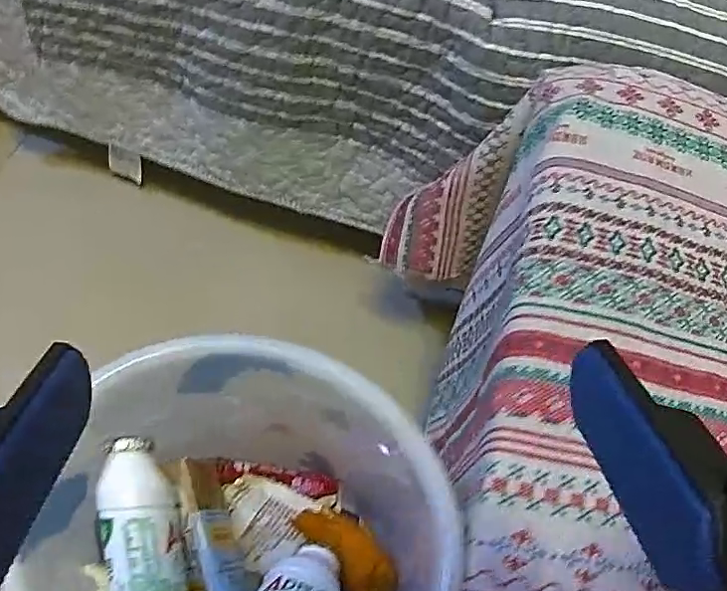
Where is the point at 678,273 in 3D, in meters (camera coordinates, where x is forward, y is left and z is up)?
(0.294, -0.166, 0.006)

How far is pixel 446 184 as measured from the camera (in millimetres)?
448

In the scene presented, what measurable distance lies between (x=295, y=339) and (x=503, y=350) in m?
0.356

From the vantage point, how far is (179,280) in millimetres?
628

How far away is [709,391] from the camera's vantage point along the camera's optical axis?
0.858 feet

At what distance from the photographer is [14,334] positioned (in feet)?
1.883

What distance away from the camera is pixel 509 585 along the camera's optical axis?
217mm

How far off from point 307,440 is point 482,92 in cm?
26.2

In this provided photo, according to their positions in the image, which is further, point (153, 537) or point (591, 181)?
point (591, 181)

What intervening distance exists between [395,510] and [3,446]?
9.09 inches

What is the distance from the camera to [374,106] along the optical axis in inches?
18.64

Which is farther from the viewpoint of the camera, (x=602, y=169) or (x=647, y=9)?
(x=647, y=9)

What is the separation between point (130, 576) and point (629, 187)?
32.3 cm

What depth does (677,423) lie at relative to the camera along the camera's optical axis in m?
0.090

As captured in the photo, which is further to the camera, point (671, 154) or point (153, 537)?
point (671, 154)

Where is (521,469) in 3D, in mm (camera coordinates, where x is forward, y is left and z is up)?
(244, -65, -74)

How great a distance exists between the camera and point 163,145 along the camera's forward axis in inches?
23.23
